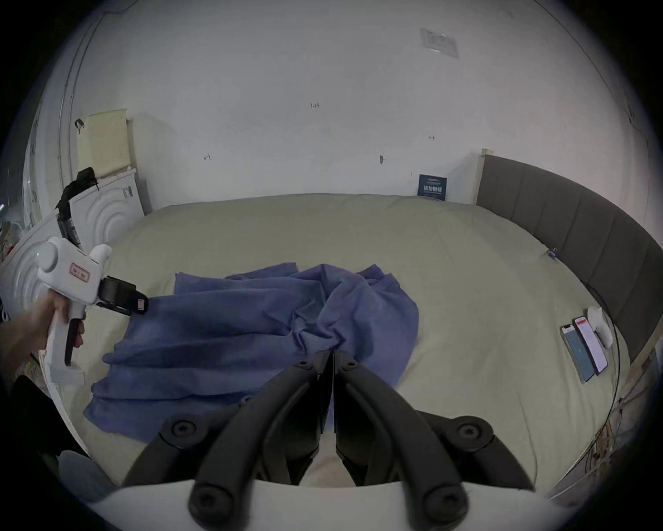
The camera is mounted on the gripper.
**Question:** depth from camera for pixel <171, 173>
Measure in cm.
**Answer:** 88.6 cm, roughly.

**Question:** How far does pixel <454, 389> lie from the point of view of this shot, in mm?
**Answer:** Roughly 176 mm.

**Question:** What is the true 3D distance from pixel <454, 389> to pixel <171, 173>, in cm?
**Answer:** Approximately 155.6 cm.

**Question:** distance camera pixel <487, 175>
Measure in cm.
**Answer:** 74.1 cm or so.

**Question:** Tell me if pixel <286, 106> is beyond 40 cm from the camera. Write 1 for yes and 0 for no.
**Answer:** 1

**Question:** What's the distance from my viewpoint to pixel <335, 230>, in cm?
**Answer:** Estimated at 52.7 cm.

